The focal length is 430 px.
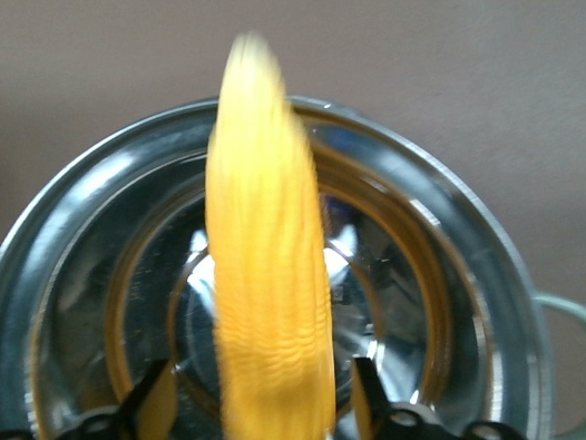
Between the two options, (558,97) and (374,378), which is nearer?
(374,378)

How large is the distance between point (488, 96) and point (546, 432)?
21.5 centimetres

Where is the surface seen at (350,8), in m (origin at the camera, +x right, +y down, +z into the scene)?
(0.040, -0.149, 0.300)

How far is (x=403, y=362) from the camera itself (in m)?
0.219

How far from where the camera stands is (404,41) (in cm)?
29.8

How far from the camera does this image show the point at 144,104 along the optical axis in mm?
311

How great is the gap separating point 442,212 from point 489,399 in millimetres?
80

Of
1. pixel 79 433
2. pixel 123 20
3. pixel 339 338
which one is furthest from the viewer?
pixel 123 20

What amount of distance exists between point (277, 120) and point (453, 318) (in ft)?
0.385

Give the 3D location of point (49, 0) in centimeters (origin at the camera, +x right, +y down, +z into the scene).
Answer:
(-18.1, -16.3, 31.6)

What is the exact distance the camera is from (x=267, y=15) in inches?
11.97

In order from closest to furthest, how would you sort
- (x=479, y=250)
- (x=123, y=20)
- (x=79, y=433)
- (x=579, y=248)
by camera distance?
(x=79, y=433) → (x=479, y=250) → (x=579, y=248) → (x=123, y=20)

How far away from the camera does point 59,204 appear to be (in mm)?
182

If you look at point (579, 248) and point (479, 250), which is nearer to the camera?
point (479, 250)

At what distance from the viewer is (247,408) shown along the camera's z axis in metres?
0.175

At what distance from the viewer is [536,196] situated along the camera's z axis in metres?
0.293

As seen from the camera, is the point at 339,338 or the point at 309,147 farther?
the point at 339,338

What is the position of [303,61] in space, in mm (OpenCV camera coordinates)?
(7, -111, 302)

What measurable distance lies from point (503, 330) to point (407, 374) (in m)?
0.062

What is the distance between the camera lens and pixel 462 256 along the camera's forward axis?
0.175m

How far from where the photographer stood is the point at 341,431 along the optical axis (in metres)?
0.209

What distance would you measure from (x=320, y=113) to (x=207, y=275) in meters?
0.102

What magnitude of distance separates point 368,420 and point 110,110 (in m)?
0.282
